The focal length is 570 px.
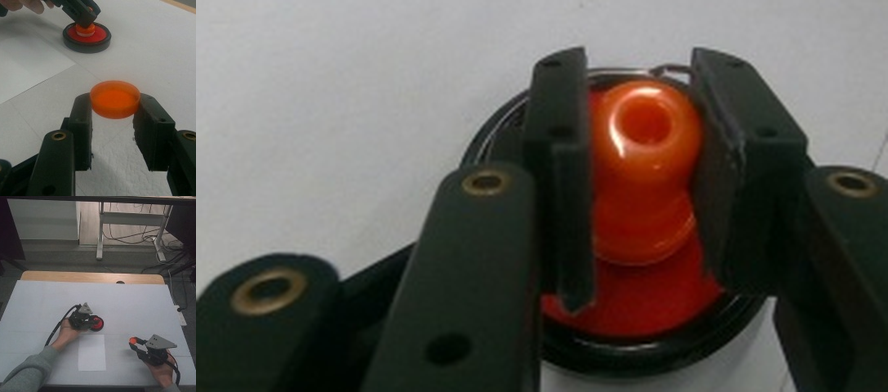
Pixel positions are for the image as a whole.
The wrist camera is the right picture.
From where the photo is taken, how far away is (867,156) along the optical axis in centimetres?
13.2

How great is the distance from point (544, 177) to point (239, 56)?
0.11 metres

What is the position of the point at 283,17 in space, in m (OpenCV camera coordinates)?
(-0.069, -0.048, 0.158)

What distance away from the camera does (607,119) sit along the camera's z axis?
3.86 inches

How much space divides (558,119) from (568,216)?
1.4 centimetres

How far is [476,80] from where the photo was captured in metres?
0.15

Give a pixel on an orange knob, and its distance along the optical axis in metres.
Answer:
(644,145), 0.097 metres

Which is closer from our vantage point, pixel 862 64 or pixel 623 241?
pixel 623 241

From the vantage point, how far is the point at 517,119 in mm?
119

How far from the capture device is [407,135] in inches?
5.52

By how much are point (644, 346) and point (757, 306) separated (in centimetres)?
2.3

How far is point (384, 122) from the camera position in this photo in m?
0.14

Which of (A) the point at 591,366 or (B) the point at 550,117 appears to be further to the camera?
(A) the point at 591,366

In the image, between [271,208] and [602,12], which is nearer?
[271,208]

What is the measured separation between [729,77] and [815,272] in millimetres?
38

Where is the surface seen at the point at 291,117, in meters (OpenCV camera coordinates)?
(-0.060, -0.019, 0.144)

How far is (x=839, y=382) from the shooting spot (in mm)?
65

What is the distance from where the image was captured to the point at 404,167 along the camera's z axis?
137mm
